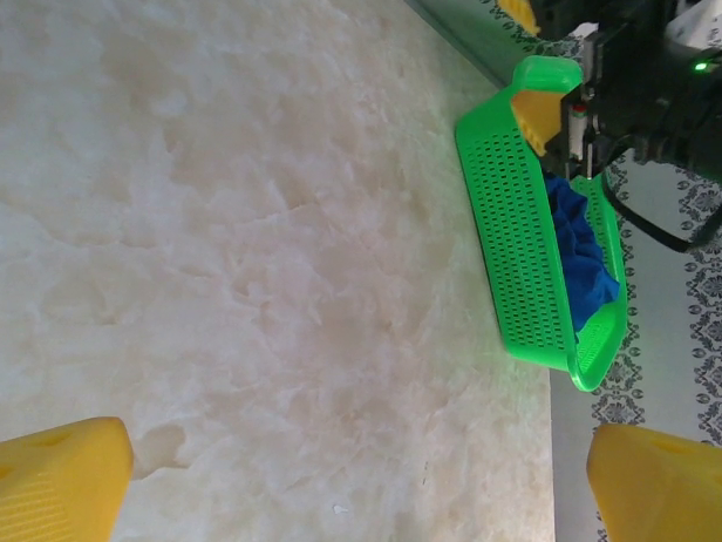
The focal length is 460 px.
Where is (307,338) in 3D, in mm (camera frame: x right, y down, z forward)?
(-40, 50, 344)

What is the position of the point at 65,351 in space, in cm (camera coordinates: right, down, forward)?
(-14.8, 4.0, 22.6)

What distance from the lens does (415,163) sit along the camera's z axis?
1.551ft

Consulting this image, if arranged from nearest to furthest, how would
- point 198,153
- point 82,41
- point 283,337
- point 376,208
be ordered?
point 82,41, point 198,153, point 283,337, point 376,208

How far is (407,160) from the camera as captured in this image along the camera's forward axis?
18.21 inches

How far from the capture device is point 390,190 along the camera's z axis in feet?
1.44

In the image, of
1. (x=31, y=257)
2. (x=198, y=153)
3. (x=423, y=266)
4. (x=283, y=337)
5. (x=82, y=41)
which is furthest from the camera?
(x=423, y=266)

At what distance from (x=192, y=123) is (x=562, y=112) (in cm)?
23.2

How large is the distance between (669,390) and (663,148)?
0.53 metres

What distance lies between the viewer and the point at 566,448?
71.6cm

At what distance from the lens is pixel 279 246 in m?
0.33

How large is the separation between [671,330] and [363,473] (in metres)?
0.52

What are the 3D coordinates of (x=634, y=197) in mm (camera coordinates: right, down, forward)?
(419, -112, 707)

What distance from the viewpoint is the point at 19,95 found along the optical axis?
0.22 meters

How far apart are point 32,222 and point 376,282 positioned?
0.850 ft

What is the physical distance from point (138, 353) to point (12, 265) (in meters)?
0.07

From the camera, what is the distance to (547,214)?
1.554ft

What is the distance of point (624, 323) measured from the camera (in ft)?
2.13

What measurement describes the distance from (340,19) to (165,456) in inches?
14.67

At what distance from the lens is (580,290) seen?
1.846 feet

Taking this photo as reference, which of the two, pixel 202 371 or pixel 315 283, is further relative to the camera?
pixel 315 283

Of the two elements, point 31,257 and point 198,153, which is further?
point 198,153
